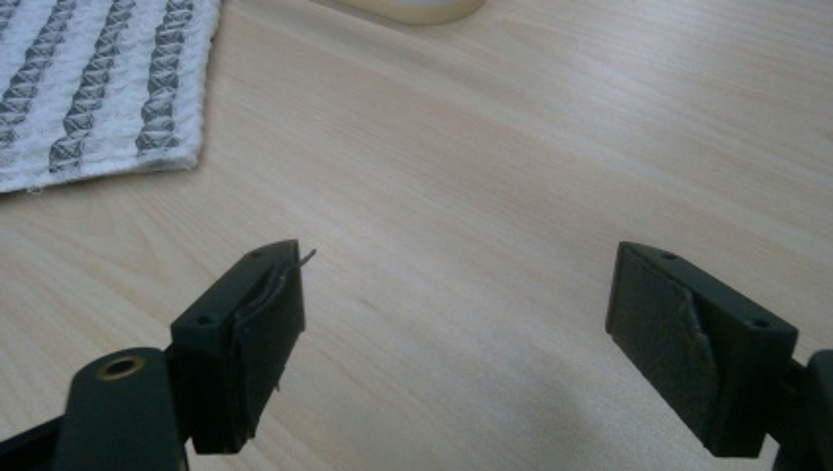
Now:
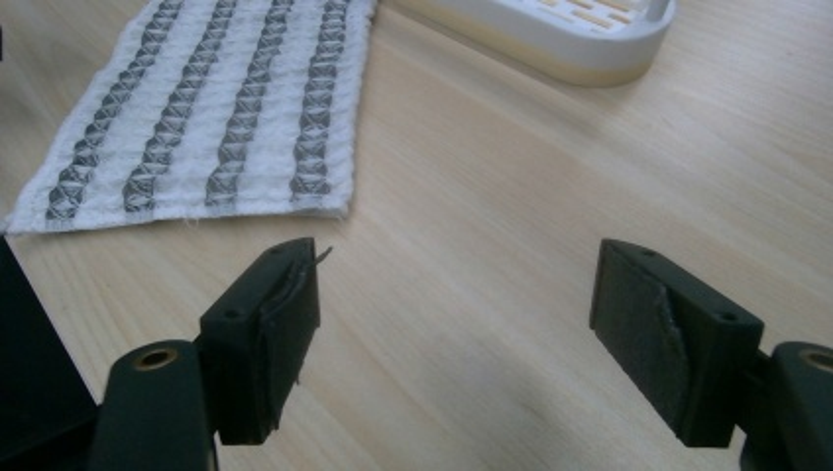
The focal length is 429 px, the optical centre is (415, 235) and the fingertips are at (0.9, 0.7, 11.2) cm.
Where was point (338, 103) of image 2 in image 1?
[186, 65]
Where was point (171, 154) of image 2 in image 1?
[14, 131]
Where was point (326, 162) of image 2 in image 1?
[174, 120]
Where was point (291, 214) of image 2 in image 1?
[141, 171]
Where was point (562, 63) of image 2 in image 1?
[404, 5]
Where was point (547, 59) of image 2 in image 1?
[385, 4]
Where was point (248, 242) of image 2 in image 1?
[101, 202]
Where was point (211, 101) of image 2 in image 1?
[57, 79]
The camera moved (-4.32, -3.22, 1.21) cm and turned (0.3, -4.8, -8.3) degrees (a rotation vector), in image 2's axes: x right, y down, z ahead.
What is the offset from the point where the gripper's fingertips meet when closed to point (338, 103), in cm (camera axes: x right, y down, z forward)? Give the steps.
In image 1: (186, 65)
Lens distortion: small
With the camera's turn undone = (186, 65) rotated by (-0.3, 4.8, 8.3) degrees = (256, 46)
Disparity in x = 256 - 338 = -82 px
Pixels from centre = 256 - 415 = -159 px
Depth = (focal length * move right - pixels from centre * move ahead) / disparity = (429 * (-4.32) - (-159) * 1.21) / (-82) = (-1853.28 - (-192.39)) / (-82) = -1660.89 / (-82) = 20.3 cm
Right of the camera = (x - centre x) * depth / focal length = (338 - 415) * 20.3 / 429 = -3.6 cm
Down from the camera = (y - centre y) * depth / focal length = (103 - 235) * 20.3 / 429 = -6.2 cm
From the fingertips = (right, down, depth) - fingertips = (-3.6, -6.2, 20.3) - (0.9, 0.7, 11.2) = (-4.5, -6.9, 9.1) cm
Would the fingertips close on that exact spot? no
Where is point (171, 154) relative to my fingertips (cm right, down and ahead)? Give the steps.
In image 1: (14, 131)
Lens distortion: small
With the camera's turn undone = (14, 131) rotated by (-0.3, 4.8, 8.3) degrees = (94, 90)
Disparity in x = 94 - 171 = -77 px
Pixels from centre = 94 - 415 = -321 px
Depth = (focal length * move right - pixels from centre * move ahead) / disparity = (429 * (-4.32) - (-321) * 1.21) / (-77) = (-1853.28 - (-388.41)) / (-77) = -1464.87 / (-77) = 19.0 cm
Right of the camera = (x - centre x) * depth / focal length = (171 - 415) * 19.0 / 429 = -10.8 cm
Down from the camera = (y - centre y) * depth / focal length = (154 - 235) * 19.0 / 429 = -3.6 cm
From the fingertips = (right, down, depth) - fingertips = (-10.8, -3.6, 19.0) - (0.9, 0.7, 11.2) = (-11.7, -4.3, 7.8) cm
Would the fingertips close on that exact spot? no
